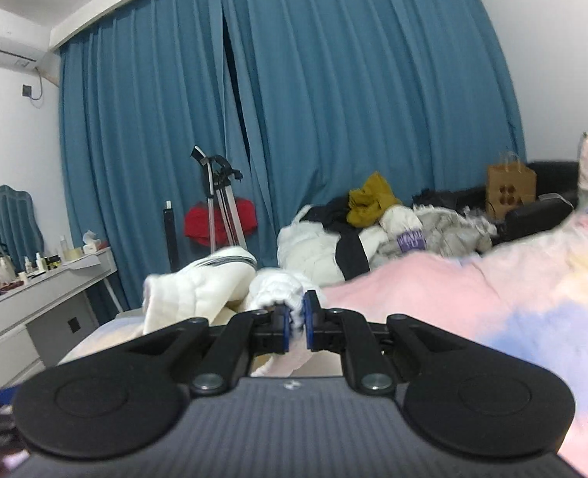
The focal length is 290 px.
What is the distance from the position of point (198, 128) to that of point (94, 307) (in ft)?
5.22

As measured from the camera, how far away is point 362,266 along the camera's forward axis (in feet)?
3.34

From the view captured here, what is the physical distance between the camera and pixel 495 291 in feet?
1.31

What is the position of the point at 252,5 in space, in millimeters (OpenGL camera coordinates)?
(-259, 1459, -1357)

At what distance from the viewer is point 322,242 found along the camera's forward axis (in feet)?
3.91

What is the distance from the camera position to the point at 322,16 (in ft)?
4.43

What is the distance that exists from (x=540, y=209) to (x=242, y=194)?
1455 mm

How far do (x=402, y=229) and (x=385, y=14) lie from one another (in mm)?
1374

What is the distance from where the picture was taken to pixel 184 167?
1.62m

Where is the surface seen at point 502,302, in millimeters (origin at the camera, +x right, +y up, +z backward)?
(332, -103, -365)

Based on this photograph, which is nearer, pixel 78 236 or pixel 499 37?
pixel 499 37

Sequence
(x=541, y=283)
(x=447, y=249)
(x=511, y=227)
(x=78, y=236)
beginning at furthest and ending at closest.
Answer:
(x=78, y=236)
(x=447, y=249)
(x=511, y=227)
(x=541, y=283)

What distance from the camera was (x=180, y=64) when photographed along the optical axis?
1473mm

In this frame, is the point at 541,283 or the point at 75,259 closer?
the point at 541,283

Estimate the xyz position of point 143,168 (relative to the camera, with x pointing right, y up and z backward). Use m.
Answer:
(-0.968, 0.448, -1.636)

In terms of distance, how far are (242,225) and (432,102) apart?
1.29 metres

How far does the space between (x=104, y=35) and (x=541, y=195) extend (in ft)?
9.80

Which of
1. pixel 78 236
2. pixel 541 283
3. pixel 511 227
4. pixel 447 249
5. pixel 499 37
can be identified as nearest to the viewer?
pixel 541 283

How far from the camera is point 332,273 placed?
1042 mm

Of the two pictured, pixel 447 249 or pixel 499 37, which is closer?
pixel 447 249

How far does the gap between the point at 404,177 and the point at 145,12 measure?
2.11m

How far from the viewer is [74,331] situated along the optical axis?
5.202ft

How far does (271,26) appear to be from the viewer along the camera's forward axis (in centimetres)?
139.2
